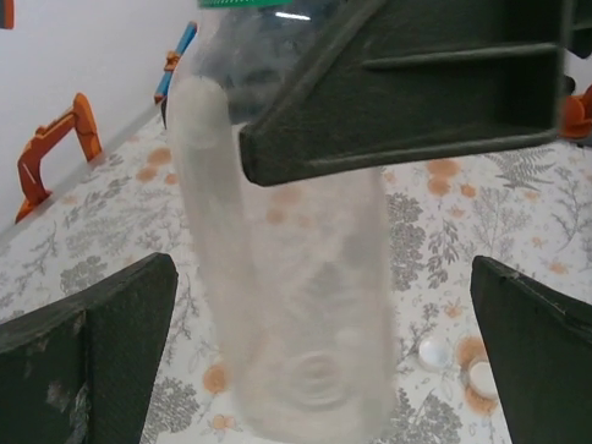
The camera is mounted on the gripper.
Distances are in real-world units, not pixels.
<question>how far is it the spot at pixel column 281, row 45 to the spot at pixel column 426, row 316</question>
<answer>Roughly 0.435 metres.</answer>
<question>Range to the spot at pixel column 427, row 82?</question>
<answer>Roughly 0.111 metres.</answer>
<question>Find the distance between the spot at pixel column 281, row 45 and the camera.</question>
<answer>Roughly 0.118 metres.</answer>
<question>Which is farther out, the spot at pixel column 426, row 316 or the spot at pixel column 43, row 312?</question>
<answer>The spot at pixel column 426, row 316.</answer>
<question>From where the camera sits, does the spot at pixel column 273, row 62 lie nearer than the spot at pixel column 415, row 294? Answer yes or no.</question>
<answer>Yes.</answer>
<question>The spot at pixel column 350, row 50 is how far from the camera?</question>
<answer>Roughly 0.101 metres.</answer>
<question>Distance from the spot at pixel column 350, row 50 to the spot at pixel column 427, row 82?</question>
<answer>Roughly 0.022 metres.</answer>
